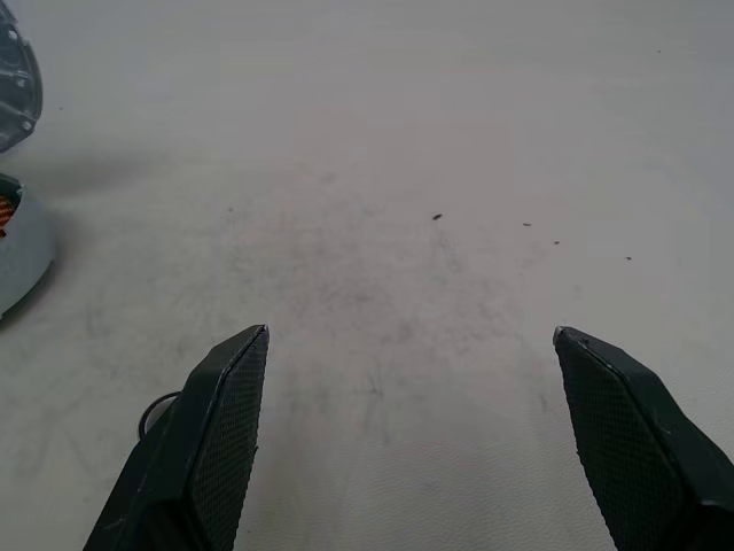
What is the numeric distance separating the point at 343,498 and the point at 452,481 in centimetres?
2.8

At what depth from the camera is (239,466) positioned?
3.16 inches

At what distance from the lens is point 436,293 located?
161 millimetres

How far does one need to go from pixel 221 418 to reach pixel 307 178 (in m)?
0.149

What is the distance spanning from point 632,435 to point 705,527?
0.049 ft

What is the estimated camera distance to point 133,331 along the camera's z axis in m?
0.149

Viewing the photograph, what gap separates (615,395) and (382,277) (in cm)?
9.7

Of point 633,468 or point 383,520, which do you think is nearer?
point 633,468

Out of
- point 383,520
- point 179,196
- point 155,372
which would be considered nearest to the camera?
point 383,520

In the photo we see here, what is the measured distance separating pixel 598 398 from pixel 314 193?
14.4 cm

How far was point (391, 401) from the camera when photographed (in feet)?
0.433

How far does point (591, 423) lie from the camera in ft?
0.286

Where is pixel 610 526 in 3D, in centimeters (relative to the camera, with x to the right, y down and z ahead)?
(4.4, 4.4, 7.9)

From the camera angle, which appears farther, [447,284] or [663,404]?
[447,284]

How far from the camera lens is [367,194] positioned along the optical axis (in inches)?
7.82

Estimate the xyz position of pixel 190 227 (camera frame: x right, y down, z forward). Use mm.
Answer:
(-69, -19, 184)

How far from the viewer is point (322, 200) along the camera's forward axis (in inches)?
7.72

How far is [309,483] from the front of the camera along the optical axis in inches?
4.52

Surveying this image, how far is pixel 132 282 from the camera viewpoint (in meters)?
0.163

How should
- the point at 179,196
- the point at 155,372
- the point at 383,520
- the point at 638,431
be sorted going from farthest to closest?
the point at 179,196
the point at 155,372
the point at 383,520
the point at 638,431

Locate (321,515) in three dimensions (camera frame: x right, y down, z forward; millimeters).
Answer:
(-10, 59, 109)

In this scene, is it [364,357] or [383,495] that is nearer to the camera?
[383,495]
